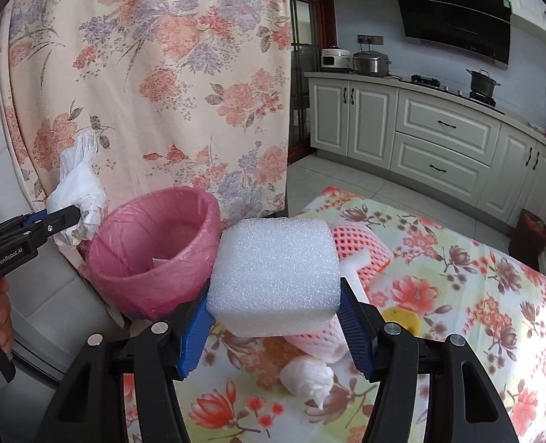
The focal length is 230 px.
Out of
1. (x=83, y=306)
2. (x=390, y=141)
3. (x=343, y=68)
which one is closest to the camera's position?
(x=83, y=306)

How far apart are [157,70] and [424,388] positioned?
0.640 m

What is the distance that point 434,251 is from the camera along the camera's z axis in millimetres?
330

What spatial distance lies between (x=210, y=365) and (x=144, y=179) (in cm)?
38.4

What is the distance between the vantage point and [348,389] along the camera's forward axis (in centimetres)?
19.7

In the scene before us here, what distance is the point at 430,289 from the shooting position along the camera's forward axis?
0.906 ft

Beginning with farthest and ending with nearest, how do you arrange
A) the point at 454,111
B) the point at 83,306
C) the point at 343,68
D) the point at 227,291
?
the point at 343,68 > the point at 454,111 > the point at 83,306 > the point at 227,291

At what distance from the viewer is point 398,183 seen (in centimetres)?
159.8

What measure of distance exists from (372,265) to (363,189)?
1.450 metres

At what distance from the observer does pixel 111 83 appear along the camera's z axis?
0.969 feet

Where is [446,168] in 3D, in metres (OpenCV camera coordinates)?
(1.169, -0.363, 1.226)

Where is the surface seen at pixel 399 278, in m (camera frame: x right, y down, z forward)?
(0.189, 0.084, 0.303)

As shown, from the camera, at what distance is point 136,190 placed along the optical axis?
1.407ft

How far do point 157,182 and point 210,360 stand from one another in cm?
37.8

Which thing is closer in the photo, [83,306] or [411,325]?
[411,325]

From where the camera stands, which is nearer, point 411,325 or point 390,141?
point 411,325

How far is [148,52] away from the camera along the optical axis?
0.303 m

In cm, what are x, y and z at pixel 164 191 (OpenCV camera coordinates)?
(-21.7, -6.0, 43.1)

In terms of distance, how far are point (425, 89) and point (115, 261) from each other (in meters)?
1.694

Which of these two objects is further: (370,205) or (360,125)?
(360,125)

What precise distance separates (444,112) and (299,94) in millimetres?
1328

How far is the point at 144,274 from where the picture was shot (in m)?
0.257

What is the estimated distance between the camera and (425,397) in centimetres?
16.2
